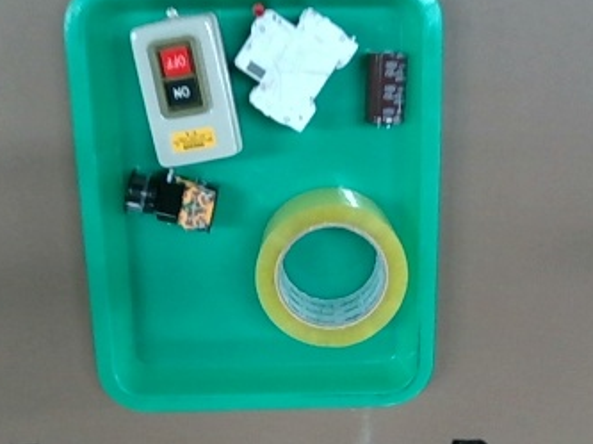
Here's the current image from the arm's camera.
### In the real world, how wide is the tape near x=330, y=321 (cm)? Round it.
Maybe 11 centimeters.

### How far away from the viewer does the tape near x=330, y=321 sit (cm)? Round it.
Roughly 52 centimeters from the viewpoint.

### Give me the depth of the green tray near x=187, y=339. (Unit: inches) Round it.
About 22 inches.

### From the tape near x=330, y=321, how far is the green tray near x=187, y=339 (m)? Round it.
I get 0.13 meters.

